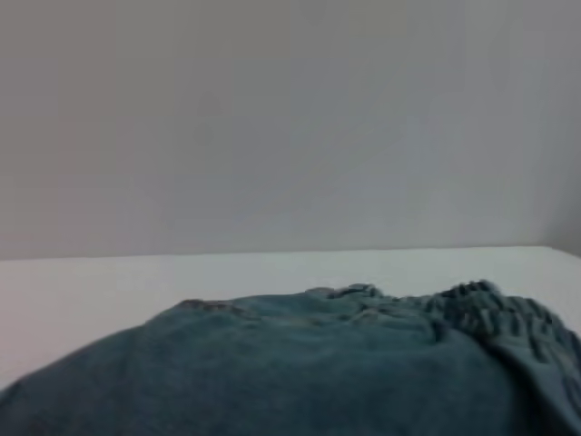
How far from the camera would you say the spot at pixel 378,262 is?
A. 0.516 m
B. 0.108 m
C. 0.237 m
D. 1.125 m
A
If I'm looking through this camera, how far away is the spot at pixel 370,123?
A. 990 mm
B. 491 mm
B
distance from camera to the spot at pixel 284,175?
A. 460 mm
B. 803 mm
A
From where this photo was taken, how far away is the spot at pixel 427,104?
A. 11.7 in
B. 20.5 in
B
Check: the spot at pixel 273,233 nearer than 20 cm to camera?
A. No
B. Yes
A
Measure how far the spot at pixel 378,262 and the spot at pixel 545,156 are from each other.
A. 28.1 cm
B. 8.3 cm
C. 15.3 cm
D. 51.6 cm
A
